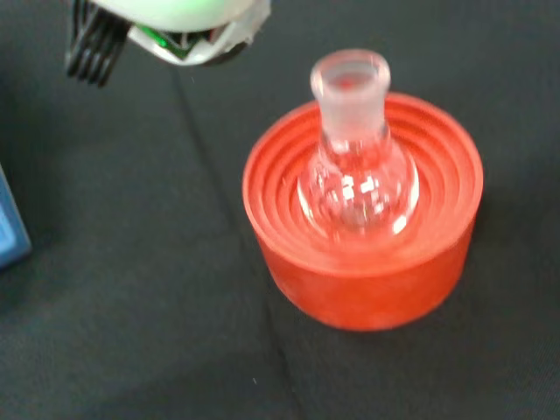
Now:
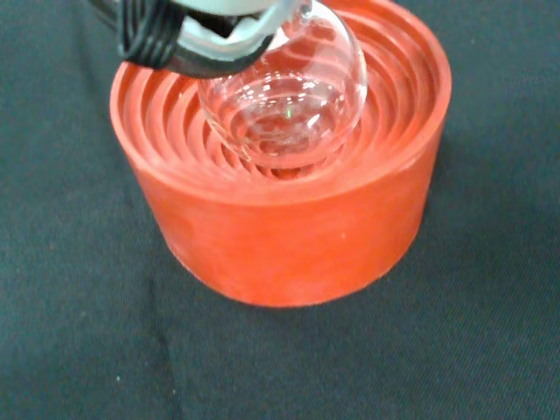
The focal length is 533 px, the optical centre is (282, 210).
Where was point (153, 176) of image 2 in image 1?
[280, 252]
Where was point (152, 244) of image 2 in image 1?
[265, 283]
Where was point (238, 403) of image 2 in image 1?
[339, 399]
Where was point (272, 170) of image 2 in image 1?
[354, 236]
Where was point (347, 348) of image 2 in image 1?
[413, 360]
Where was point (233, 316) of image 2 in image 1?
[329, 337]
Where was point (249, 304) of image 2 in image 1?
[340, 327]
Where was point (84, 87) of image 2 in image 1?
[196, 155]
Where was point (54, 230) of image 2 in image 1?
[193, 273]
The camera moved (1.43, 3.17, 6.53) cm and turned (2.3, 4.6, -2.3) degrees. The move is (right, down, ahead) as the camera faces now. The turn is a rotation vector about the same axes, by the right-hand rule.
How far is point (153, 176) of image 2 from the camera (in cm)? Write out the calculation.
Match in image 1: (280, 252)
Lens distortion: small
With the camera's turn undone = (280, 252) rotated by (-2.3, -4.6, 2.3) degrees = (235, 273)
Disparity in y = 273 - 176 = 97 px
Pixels from centre = 273 - 210 = 63 px
Depth = (focal length · move down - pixels from centre · move ahead) / disparity = (533 · 3.17 - 63 · 6.53) / 97 = (1689.61 - 411.39) / 97 = 1278.22 / 97 = 13.2 cm
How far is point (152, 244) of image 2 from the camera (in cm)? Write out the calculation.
Match in image 1: (265, 283)
Lens distortion: small
With the camera's turn undone = (265, 283) rotated by (-2.3, -4.6, 2.3) degrees = (218, 304)
Disparity in x = 218 - 152 = 66 px
Pixels from centre = 218 - 282 = -64 px
Depth = (focal length · move right - pixels from centre · move ahead) / disparity = (533 · 1.43 - (-64) · 6.53) / 66 = (762.19 - (-417.92)) / 66 = 1180.11 / 66 = 17.9 cm
